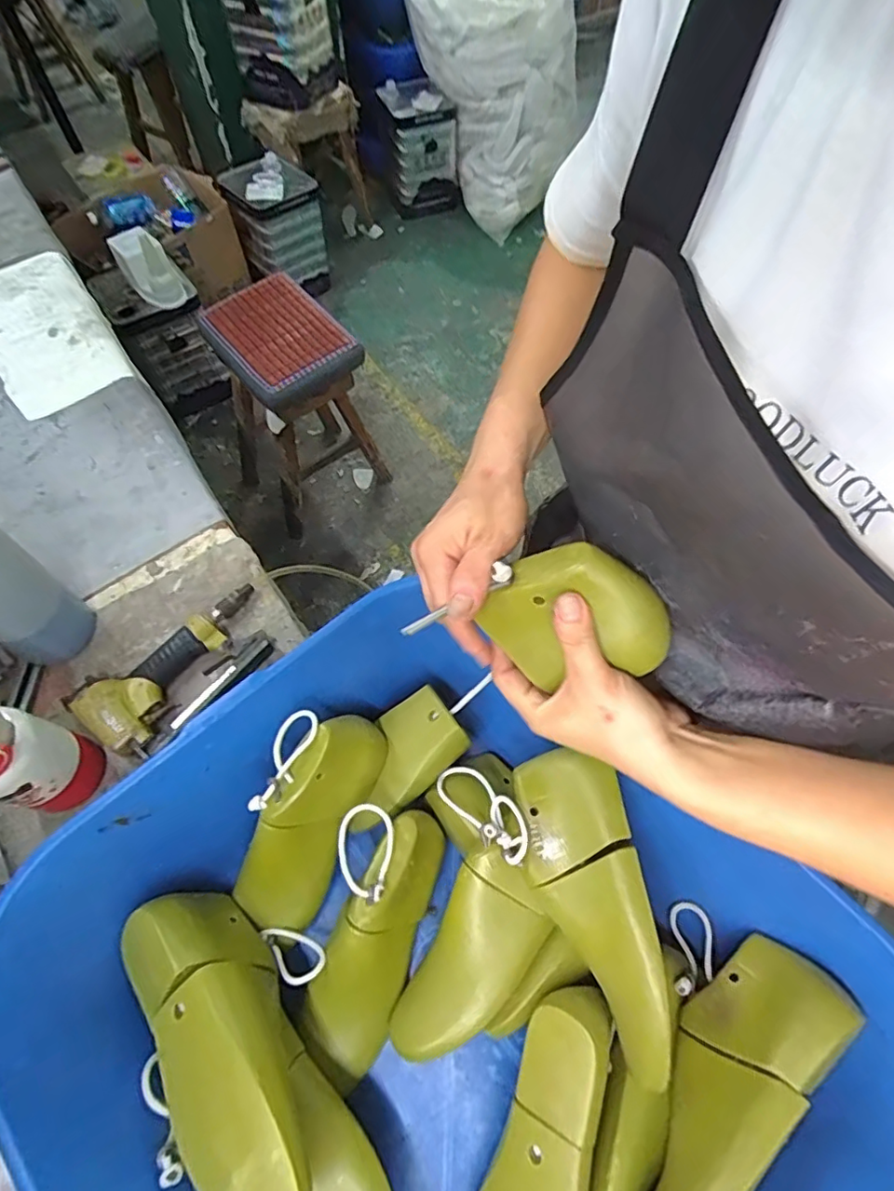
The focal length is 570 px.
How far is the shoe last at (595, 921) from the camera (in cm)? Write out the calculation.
Edges: (558, 749), (649, 1091)
Actual span across the line of sight ≈ 29.3 cm
Apparent span = √((649 − 558)² + (1091 − 749)²) = 354 px
Distance = focal length × actual span / apparent span = 570 × 29.3 / 354 = 47.2 cm
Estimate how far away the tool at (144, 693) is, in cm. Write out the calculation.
Edges: (66, 709), (254, 592)
Actual span across the line of sight ≈ 25.8 cm
Apparent span = √((254 − 66)² + (709 − 592)²) = 221 px
Distance = focal length × actual span / apparent span = 570 × 25.8 / 221 = 66.5 cm
